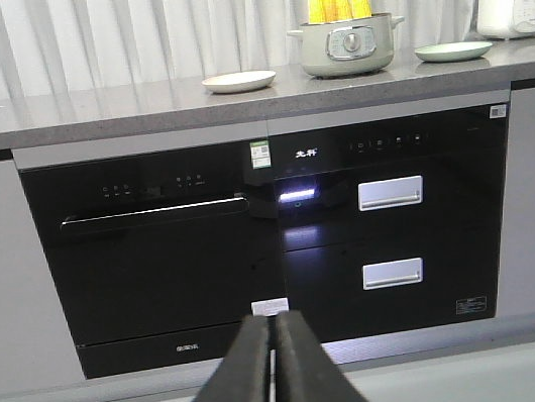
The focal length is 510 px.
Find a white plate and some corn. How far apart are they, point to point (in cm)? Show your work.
White plate: pixel (253, 83), depth: about 124.4 cm
Corn: pixel (314, 17), depth: about 132.7 cm
Gap across the image: about 24.8 cm
Depth gap = 132.7 - 124.4 = 8.3 cm
Straight-line distance = sqrt(gap across the image^2 + depth gap^2) = sqrt(24.8^2 + 8.3^2) = 26.2 cm
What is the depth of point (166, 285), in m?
1.31
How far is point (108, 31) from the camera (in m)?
1.65
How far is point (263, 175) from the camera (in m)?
1.23
